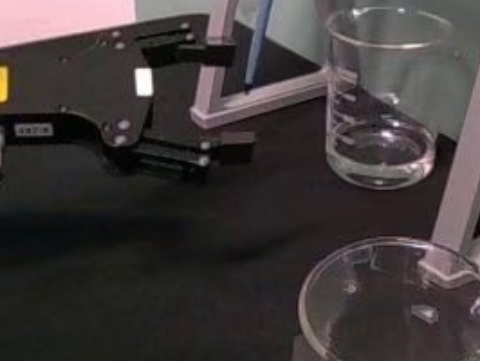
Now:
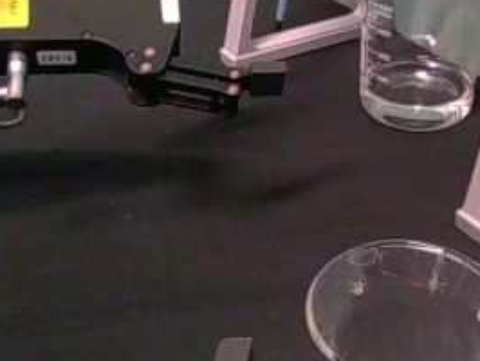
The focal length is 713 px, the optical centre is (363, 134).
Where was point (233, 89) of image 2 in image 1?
[204, 160]
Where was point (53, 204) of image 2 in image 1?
[26, 266]
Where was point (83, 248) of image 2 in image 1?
[56, 310]
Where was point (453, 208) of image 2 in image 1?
hidden
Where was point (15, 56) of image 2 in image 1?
out of view
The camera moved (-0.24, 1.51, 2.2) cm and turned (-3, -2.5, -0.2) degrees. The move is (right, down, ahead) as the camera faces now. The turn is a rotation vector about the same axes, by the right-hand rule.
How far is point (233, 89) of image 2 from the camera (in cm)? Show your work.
In image 1: (204, 160)
Lens distortion: small
With the camera's turn undone = (204, 160) rotated by (3, 2.5, 0.2) degrees = (236, 122)
Parallax in y = 122 - 89 = 33 px
Pixels from centre = 122 - 134 = -12 px
Depth = (focal length × move down - pixels from centre × move ahead) / parallax = (713 × 1.51 - (-12) × 2.2) / 33 = (1076.63 - (-26.4)) / 33 = 1103.03 / 33 = 33.4 cm
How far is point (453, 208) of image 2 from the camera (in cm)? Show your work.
In image 1: hidden, so can't triangulate
Depth ≈ 43.2 cm
